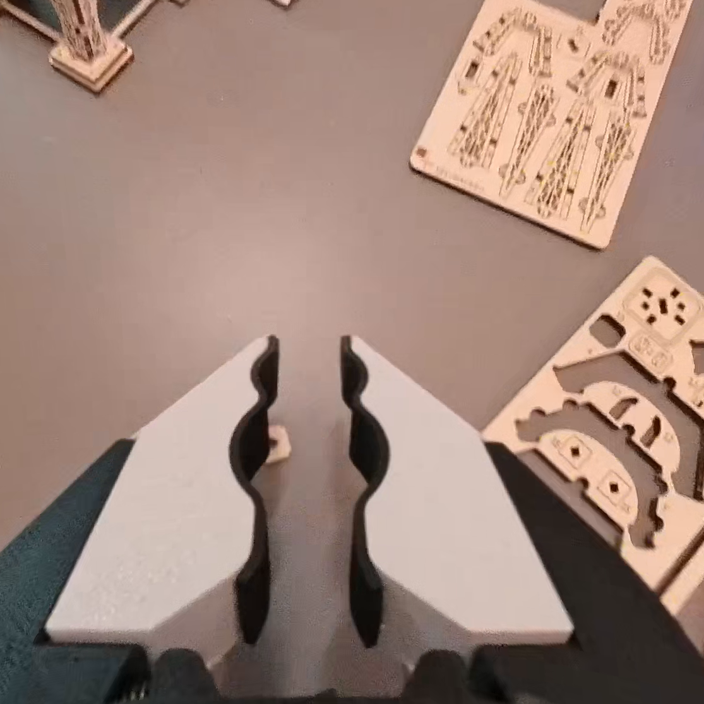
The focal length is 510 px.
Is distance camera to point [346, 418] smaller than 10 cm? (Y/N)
N.
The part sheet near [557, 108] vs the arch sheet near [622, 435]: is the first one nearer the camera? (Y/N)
N.
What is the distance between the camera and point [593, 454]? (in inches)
About 7.8 in.
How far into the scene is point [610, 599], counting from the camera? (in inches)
About 2.7 in.
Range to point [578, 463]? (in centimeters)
About 19.6 cm.
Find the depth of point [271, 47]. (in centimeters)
About 23.4 cm.
